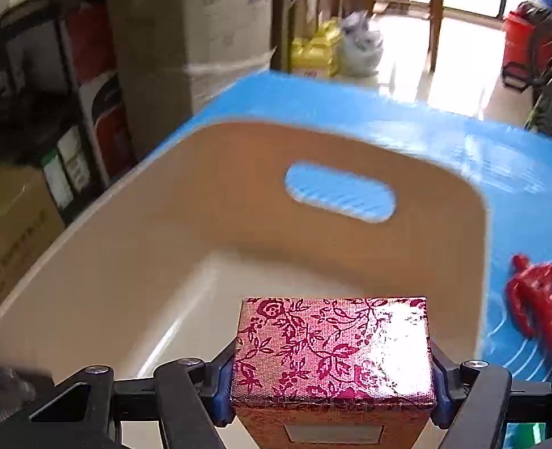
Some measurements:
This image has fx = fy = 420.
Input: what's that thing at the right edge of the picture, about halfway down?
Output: it's a shiny red object with a lumpy, irregular shape.
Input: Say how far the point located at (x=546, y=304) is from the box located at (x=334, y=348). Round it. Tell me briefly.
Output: I get 25 cm.
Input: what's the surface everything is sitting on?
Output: a bright blue tabletop
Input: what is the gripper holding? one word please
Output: box
